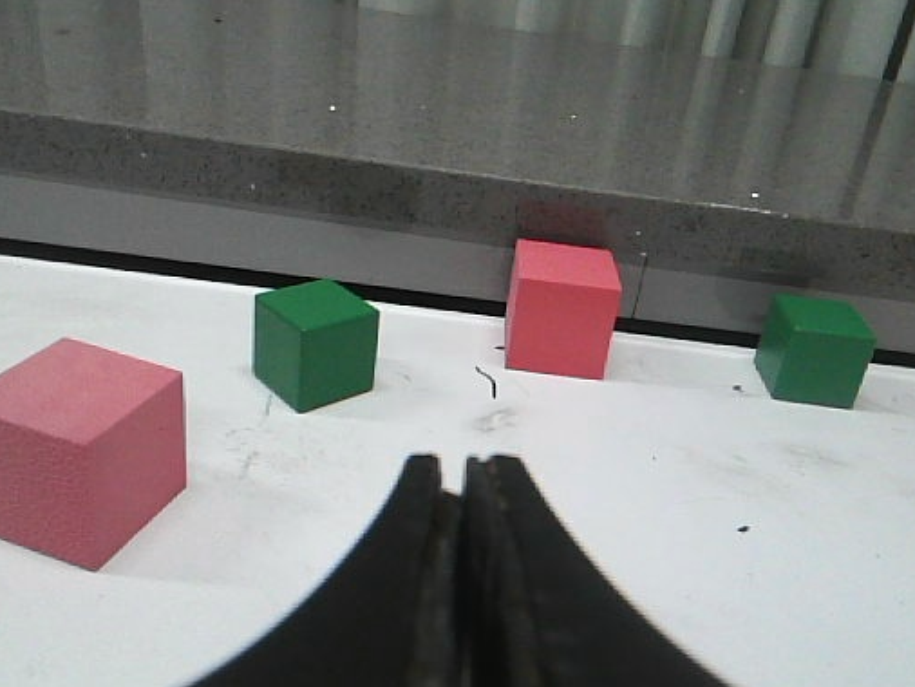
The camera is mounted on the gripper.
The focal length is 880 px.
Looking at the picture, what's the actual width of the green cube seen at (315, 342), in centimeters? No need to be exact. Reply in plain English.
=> A grasp on the green cube seen at (315, 342) requires a jaw opening of about 6 cm.
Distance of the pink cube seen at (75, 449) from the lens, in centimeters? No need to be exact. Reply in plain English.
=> The distance from the camera to the pink cube seen at (75, 449) is 32 cm.
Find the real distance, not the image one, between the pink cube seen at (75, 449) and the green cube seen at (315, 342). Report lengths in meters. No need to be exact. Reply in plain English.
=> The distance of the pink cube seen at (75, 449) from the green cube seen at (315, 342) is about 0.14 m.
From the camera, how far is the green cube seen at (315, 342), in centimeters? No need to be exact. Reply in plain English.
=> Looking through the camera, the green cube seen at (315, 342) is about 44 cm away.
